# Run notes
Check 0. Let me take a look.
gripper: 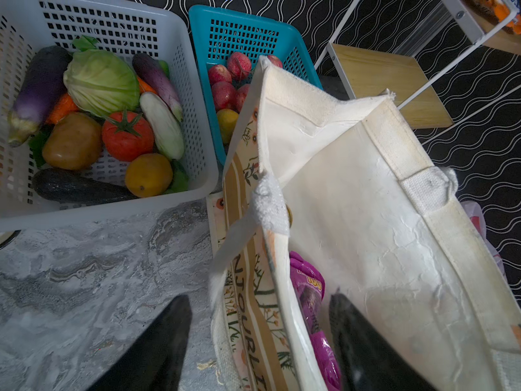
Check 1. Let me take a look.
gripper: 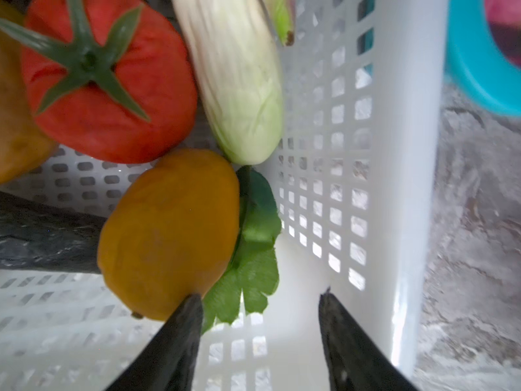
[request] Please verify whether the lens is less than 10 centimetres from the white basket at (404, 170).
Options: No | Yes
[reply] Yes
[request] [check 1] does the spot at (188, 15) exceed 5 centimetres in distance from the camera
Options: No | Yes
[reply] Yes
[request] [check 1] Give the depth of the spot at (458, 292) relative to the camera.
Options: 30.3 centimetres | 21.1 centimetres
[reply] 21.1 centimetres
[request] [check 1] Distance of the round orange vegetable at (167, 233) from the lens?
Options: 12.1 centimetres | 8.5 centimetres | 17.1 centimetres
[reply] 8.5 centimetres
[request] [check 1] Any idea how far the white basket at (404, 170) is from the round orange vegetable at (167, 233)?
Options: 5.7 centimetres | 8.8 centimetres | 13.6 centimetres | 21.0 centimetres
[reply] 8.8 centimetres
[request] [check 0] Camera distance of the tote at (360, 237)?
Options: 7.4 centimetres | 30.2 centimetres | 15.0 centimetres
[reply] 30.2 centimetres
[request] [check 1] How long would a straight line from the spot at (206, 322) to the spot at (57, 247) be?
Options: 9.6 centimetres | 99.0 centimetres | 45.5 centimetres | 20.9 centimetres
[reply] 9.6 centimetres
